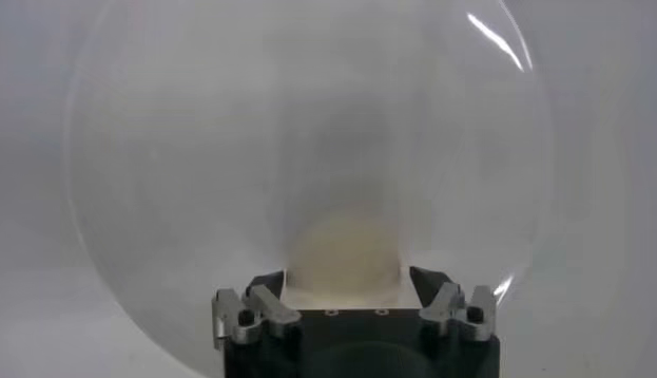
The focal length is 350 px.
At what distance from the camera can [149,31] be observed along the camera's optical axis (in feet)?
0.694

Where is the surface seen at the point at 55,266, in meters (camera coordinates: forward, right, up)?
(0.221, -0.173, -0.049)

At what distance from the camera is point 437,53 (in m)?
0.243

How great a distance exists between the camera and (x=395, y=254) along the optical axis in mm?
250

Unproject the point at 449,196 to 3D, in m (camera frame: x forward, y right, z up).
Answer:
(0.255, 0.089, -0.006)

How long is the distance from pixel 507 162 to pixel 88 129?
0.932 ft

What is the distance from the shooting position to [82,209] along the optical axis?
8.65 inches

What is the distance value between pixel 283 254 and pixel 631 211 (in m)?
0.288

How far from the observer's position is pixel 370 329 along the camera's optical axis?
15.2cm

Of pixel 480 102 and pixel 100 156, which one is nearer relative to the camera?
pixel 100 156

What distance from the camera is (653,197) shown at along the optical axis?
287 mm

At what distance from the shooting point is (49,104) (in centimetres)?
21.6

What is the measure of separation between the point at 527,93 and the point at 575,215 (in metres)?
0.110

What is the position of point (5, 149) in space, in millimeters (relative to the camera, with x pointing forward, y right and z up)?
(214, -195, 24)

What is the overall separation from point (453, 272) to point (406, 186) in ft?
0.248

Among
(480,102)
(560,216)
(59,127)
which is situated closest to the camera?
(59,127)

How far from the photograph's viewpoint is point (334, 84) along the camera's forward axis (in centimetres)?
23.8

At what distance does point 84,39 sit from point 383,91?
0.191 metres

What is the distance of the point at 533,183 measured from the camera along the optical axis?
0.261m

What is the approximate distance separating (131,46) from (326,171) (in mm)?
141

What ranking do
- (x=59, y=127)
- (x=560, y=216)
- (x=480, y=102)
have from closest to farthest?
(x=59, y=127)
(x=480, y=102)
(x=560, y=216)

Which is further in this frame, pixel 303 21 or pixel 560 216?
pixel 560 216

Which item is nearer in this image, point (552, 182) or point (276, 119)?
point (276, 119)
